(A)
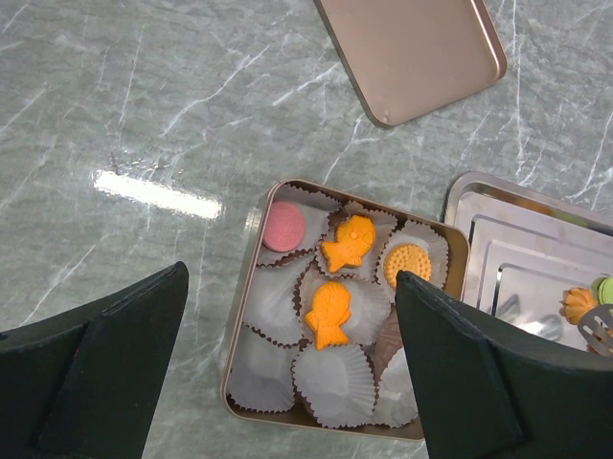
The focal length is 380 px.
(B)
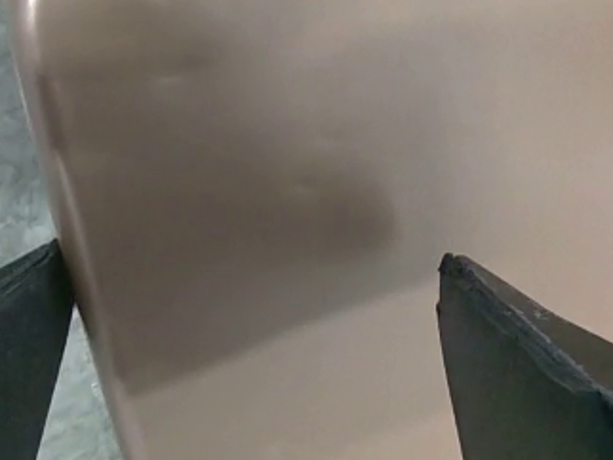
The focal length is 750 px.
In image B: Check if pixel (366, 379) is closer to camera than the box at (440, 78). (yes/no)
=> No.
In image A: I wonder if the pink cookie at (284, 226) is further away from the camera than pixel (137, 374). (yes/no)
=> Yes.
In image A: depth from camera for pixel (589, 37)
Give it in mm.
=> Around 466 mm.
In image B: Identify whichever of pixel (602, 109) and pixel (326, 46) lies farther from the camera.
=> Pixel (602, 109).
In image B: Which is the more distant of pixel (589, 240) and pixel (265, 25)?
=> Pixel (589, 240).
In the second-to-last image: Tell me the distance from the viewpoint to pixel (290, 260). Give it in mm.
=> Around 314 mm.
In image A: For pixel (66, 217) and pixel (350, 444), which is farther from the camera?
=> Pixel (350, 444).
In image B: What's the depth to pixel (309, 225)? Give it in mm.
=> Around 138 mm.
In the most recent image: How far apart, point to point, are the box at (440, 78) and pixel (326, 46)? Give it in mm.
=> Around 25 mm.
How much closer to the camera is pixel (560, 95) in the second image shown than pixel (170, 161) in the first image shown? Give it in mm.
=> 168 mm.
